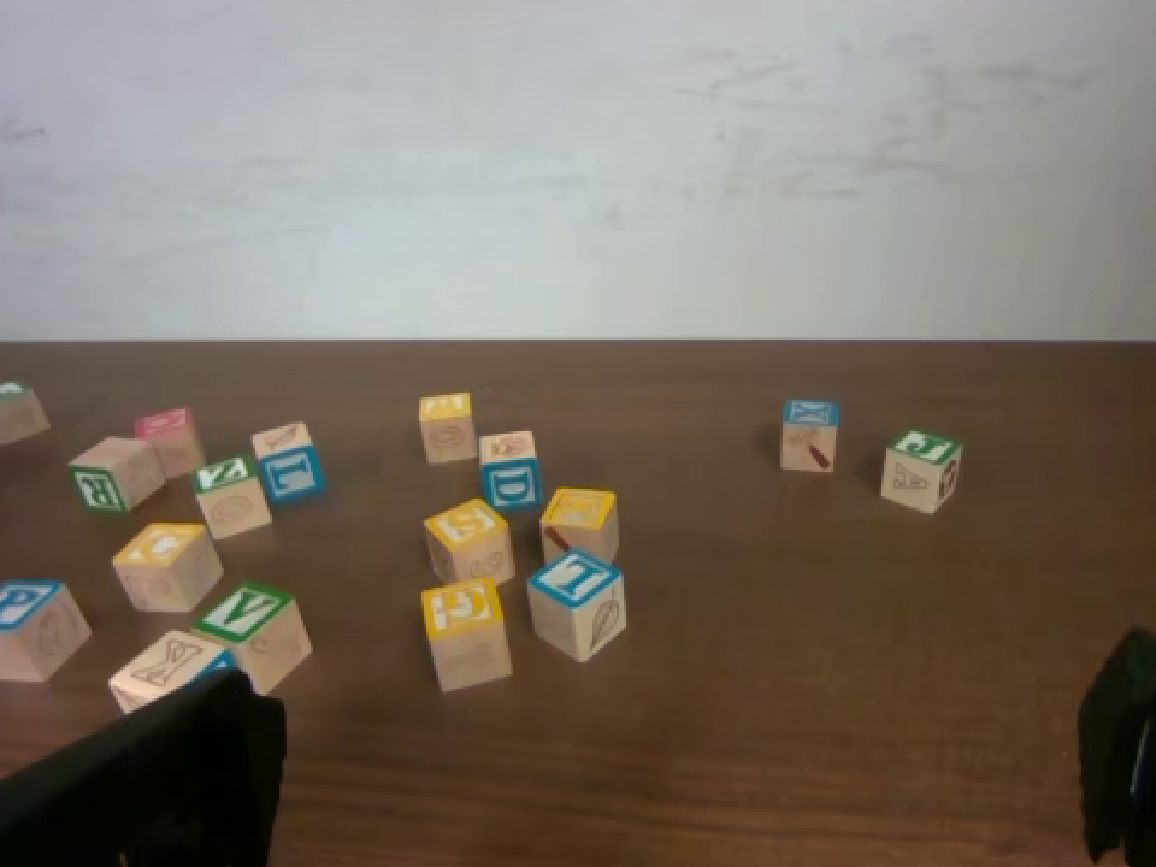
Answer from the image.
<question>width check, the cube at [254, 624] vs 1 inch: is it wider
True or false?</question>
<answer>true</answer>
